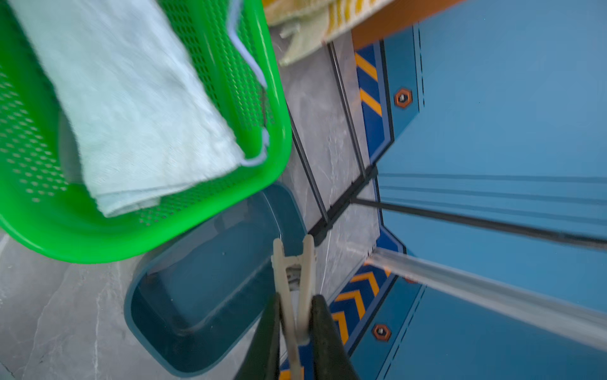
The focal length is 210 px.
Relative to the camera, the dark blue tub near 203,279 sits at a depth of 324 mm.
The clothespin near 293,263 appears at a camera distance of 110 mm.
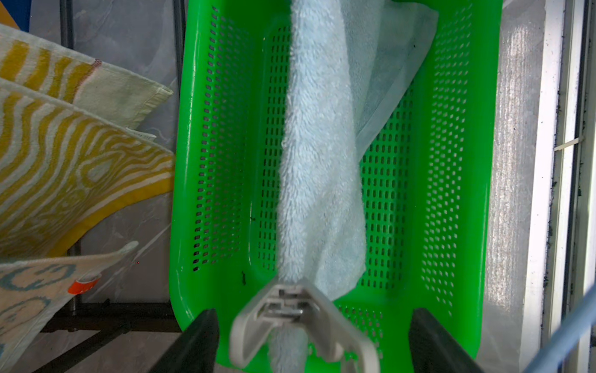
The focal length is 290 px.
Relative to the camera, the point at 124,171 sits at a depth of 361 mm.
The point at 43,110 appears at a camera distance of 221 mm.
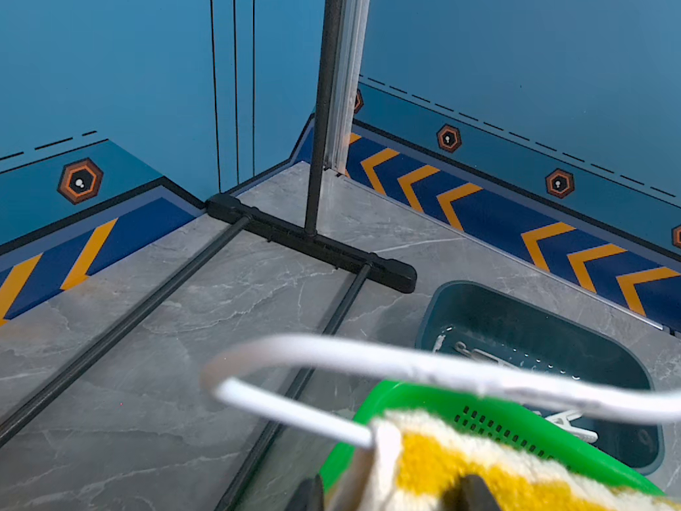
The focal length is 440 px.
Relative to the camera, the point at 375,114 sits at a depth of 816 mm.
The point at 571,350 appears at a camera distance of 499 mm.
